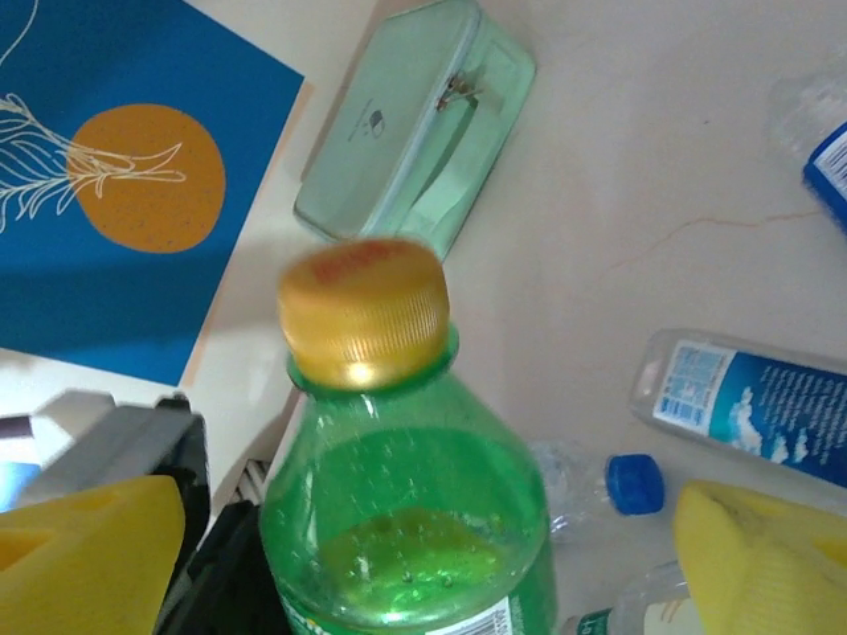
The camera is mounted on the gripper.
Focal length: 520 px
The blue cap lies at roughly 0.26 metres from the camera.
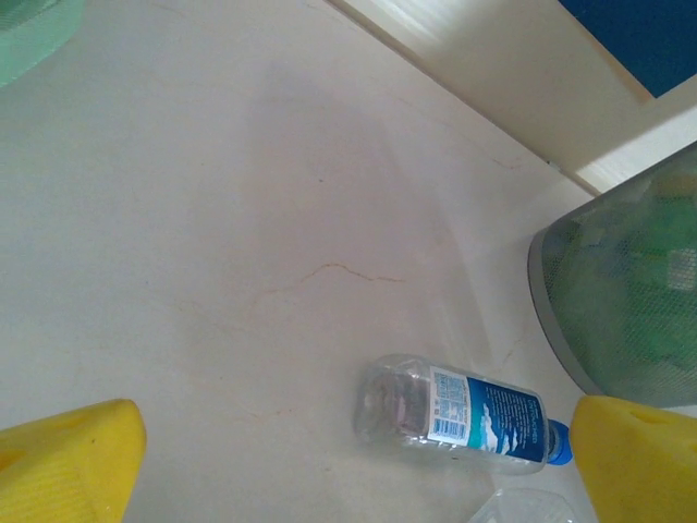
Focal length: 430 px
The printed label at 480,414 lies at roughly 0.25 metres from the camera.
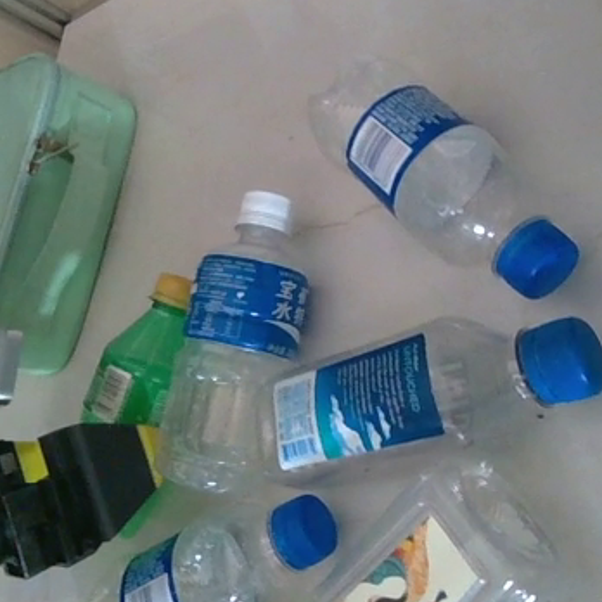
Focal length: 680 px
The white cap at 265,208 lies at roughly 0.38 metres from the camera.
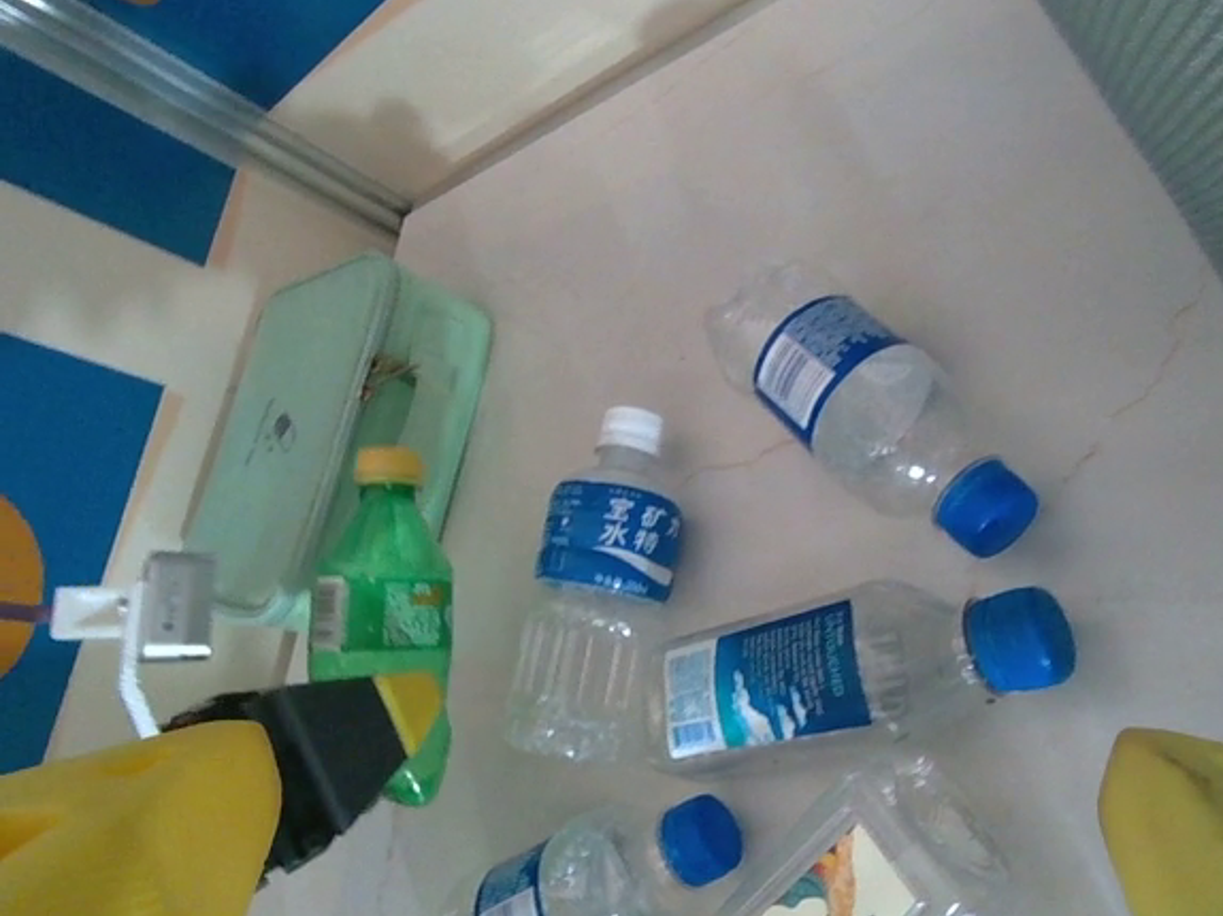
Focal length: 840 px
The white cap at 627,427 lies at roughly 0.40 metres from the camera.
